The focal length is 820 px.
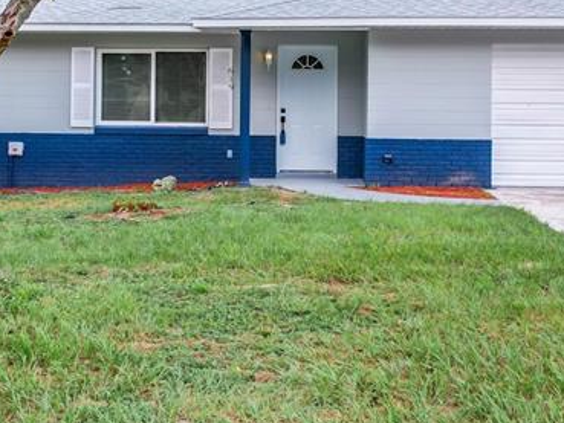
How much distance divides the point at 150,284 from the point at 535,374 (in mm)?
2620

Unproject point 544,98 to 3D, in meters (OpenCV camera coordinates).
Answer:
(3.67, -1.61, 11.53)

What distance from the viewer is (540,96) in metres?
11.5

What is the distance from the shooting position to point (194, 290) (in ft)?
17.2

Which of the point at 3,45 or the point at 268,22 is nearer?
the point at 3,45

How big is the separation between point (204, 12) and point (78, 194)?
11.0 ft

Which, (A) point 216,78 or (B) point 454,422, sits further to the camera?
(A) point 216,78

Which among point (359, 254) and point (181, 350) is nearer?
point (181, 350)

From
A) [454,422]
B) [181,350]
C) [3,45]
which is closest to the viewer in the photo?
[454,422]

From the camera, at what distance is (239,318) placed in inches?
182

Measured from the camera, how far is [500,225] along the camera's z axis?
766 cm

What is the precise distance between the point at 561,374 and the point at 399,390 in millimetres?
692

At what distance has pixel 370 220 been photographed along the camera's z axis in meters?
7.96

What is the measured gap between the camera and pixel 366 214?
8.40 meters

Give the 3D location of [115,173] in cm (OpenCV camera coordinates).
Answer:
(-256, -61, 1253)

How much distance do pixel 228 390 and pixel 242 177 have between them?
8.20m

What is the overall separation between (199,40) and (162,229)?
5.48 metres

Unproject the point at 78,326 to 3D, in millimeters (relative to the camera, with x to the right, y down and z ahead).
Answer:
(-1058, 582, 4322)

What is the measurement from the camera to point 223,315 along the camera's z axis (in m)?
4.67

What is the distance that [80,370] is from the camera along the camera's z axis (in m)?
3.73

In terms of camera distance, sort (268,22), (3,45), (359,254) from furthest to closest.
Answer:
(268,22)
(359,254)
(3,45)

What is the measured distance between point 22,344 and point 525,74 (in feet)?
30.1

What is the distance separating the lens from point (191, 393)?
11.5 feet
